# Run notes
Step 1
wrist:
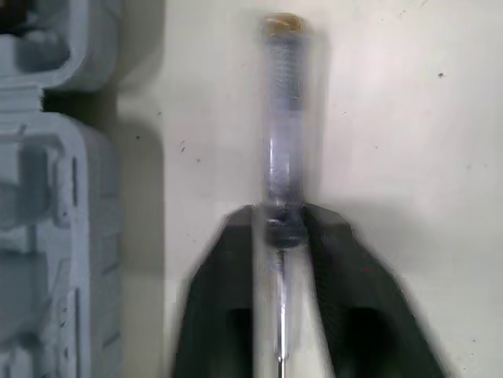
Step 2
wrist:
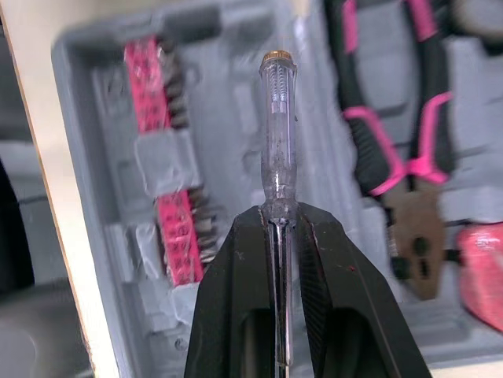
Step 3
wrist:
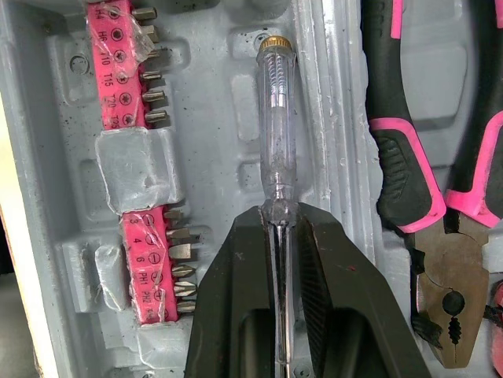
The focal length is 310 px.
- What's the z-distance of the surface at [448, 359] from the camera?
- 11.7 centimeters
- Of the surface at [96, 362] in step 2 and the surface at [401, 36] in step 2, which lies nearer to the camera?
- The surface at [401, 36] in step 2
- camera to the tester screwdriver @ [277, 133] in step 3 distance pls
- 10.3 centimeters
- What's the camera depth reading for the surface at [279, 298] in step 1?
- 9.8 centimeters
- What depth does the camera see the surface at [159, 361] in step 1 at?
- 10.7 centimeters
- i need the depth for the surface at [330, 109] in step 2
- 14.7 centimeters
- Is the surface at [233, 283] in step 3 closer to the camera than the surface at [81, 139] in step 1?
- Yes
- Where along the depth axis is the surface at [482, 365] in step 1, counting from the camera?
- 9.1 centimeters
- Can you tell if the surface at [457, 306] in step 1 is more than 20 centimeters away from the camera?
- No
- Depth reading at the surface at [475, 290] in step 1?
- 8.9 centimeters
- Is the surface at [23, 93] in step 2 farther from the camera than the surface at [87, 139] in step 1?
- Yes
